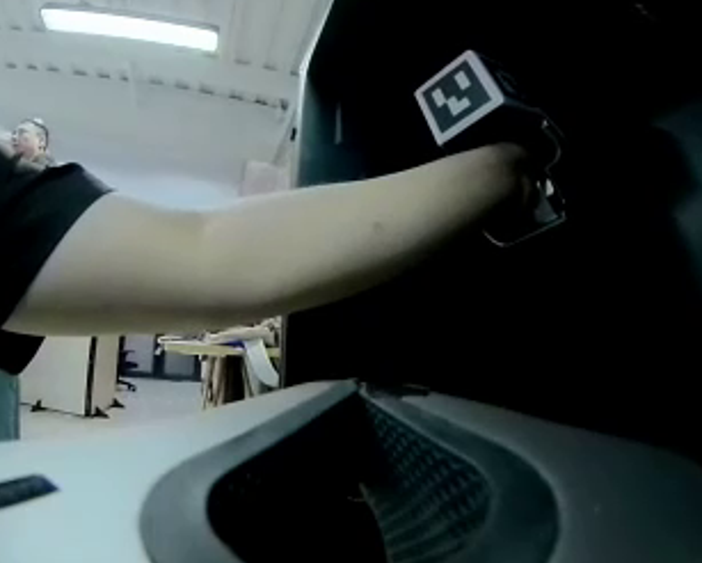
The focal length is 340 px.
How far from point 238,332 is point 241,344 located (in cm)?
5.2

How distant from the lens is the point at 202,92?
2595 millimetres

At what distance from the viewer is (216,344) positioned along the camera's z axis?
1430 mm

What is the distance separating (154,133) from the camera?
2.79 metres

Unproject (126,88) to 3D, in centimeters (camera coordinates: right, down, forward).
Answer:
(-198.8, -159.8, 239.0)

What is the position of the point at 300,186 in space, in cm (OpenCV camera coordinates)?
(-4.7, -8.7, 30.7)

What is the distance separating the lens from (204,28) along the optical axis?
158.7cm

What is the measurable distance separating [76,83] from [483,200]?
3.55 meters

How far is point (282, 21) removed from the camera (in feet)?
6.42

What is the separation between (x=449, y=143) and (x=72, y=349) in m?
3.59

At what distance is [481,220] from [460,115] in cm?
8.9

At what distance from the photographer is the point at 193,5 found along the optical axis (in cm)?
174.9

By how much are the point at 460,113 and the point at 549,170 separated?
103 mm

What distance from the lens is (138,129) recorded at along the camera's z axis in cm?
269.6

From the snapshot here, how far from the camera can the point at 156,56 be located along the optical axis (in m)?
2.14

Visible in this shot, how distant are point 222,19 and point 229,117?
3.441ft

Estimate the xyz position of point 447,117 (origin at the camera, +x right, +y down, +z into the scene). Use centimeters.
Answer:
(8.1, -13.4, 25.8)

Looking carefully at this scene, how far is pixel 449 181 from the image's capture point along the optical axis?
0.24 meters
